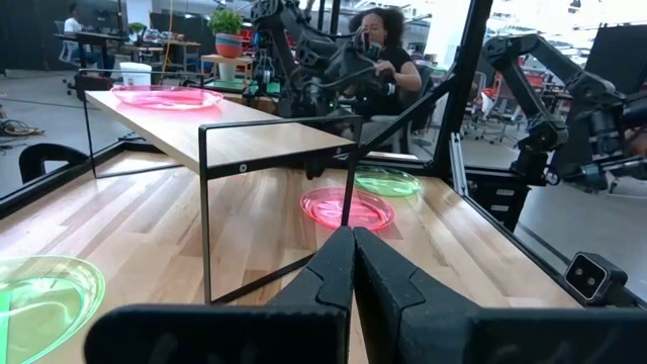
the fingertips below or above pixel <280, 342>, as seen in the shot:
Above
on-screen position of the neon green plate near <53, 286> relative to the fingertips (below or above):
Below
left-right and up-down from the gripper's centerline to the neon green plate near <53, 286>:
Left 28.2 centimeters, down 15.0 centimeters
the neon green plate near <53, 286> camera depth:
32.2 centimeters
